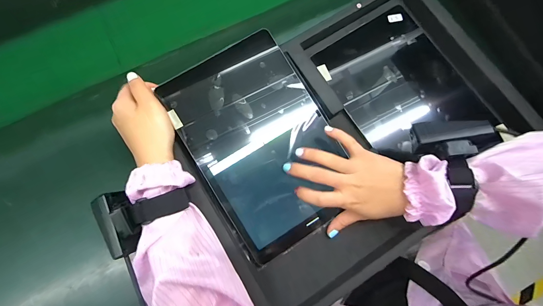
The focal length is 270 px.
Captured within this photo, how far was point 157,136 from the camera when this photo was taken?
0.979ft

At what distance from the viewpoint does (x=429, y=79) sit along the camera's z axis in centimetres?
38.8

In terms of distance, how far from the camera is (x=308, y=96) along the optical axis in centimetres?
35.4

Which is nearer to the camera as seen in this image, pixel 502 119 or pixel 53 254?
pixel 502 119

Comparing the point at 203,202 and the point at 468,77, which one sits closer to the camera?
the point at 203,202

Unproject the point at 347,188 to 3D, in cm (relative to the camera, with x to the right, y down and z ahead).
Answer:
(8.5, 3.9, 30.4)

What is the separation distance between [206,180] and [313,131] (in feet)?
0.483

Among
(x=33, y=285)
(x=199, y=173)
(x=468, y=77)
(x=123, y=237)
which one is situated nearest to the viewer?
(x=123, y=237)

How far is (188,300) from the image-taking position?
269 mm

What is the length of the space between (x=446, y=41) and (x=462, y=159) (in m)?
0.199

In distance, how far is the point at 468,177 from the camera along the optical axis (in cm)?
26.7

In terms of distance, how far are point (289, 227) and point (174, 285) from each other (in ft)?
0.463

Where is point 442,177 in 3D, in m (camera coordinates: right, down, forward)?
(0.162, 0.023, 0.259)

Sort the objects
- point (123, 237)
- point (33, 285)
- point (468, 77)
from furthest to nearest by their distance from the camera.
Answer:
point (33, 285) > point (468, 77) > point (123, 237)

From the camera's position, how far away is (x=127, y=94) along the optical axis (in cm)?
30.8

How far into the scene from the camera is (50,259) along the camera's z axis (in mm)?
498

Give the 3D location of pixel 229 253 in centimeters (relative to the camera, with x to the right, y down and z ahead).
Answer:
(-4.7, 11.2, 30.5)

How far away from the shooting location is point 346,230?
1.108 ft

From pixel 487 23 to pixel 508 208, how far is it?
284 mm

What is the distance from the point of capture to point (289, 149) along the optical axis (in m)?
0.346

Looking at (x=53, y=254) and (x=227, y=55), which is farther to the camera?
(x=53, y=254)

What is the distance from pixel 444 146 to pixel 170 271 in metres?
0.296
